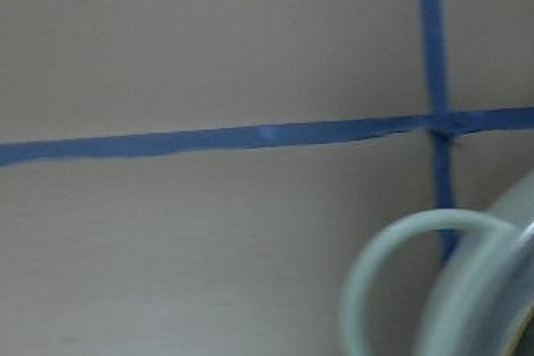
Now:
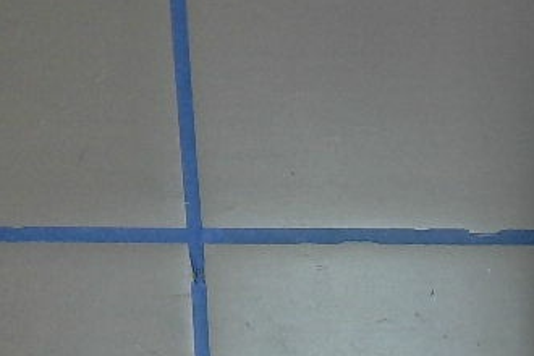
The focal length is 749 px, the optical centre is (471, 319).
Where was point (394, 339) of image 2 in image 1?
out of view
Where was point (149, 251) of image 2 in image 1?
out of view
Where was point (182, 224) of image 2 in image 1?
out of view
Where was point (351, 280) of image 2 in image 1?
out of view
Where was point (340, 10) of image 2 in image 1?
out of view
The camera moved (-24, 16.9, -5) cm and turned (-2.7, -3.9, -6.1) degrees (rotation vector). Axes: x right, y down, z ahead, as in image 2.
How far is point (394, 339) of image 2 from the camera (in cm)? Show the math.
In image 1: out of view, so can't triangulate
Depth ~ 48.3 cm
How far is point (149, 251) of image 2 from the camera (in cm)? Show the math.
In image 1: out of view, so can't triangulate
Depth ~ 47.9 cm
